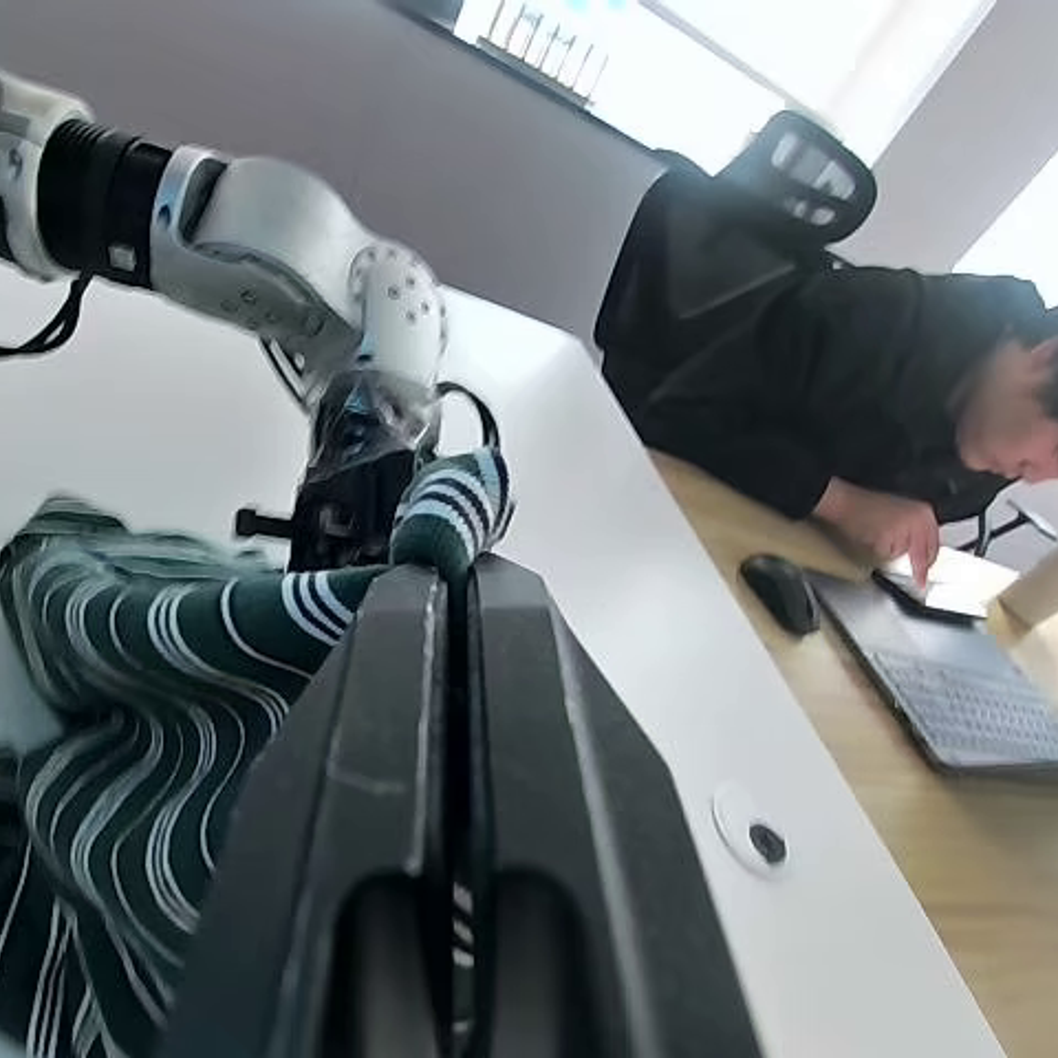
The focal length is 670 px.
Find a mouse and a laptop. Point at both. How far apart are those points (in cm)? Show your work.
Mouse: pixel (781, 585), depth ≈ 73.1 cm
Laptop: pixel (964, 699), depth ≈ 73.3 cm
Offset across the image ≈ 23.8 cm
Depth offset = 73.3 - 73.1 = 0.2 cm
Total distance = √(offset across the image² + depth offset²) = √(23.8² + 0.2²) = 23.8 cm
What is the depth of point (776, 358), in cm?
93.6
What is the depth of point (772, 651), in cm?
65.9
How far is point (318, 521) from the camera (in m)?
0.264
